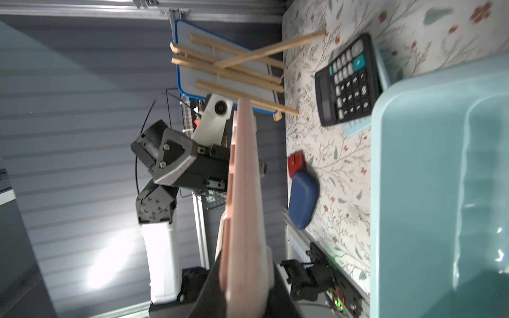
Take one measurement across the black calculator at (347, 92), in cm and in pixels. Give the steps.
Real size ≈ 12.0 cm
Opposite edges: (340, 51), (353, 120)
Apparent size = sqrt((353 - 340)^2 + (120 - 51)^2) = 70 px
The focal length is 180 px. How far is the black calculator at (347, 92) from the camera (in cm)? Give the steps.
Depth = focal length * real size / apparent size = 180 * 12.0 / 70 = 30.9 cm
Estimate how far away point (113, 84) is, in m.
0.577
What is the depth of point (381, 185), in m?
0.180
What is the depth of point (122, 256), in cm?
67.4
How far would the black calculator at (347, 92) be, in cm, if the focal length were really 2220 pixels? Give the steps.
Depth = focal length * real size / apparent size = 2220 * 12.0 / 70 = 380.6 cm
